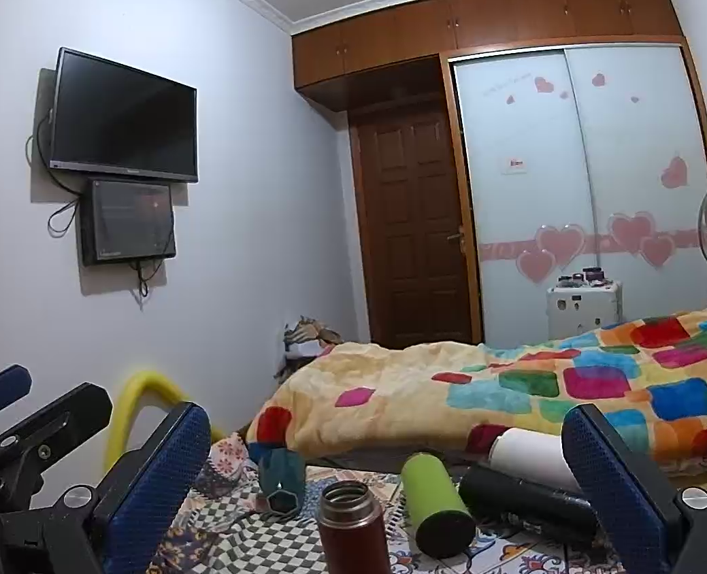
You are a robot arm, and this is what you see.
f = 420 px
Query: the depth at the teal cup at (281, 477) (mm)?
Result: Around 524 millimeters.
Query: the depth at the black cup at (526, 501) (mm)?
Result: Around 386 millimeters.
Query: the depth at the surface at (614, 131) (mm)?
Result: Around 1909 millimeters.
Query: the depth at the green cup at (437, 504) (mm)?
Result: Around 397 millimeters.
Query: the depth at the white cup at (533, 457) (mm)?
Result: Around 449 millimeters.
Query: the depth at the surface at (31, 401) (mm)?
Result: Around 989 millimeters.
